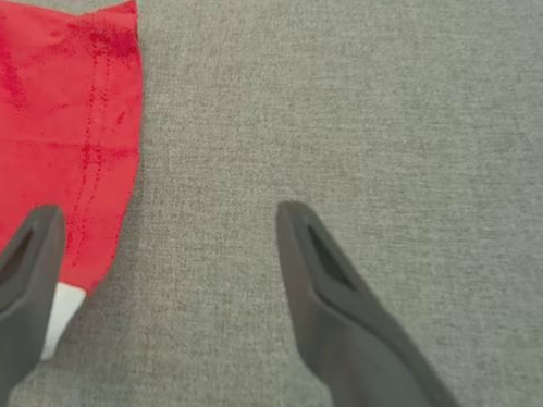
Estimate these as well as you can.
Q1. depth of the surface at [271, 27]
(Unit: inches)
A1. 8.2in

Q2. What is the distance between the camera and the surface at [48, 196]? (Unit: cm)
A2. 14.7cm

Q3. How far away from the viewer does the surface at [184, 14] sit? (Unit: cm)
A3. 21.2cm

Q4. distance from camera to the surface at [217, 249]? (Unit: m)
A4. 0.151m

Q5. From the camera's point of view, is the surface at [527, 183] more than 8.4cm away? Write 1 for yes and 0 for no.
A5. 1

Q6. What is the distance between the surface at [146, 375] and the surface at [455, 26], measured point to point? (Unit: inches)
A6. 6.7in

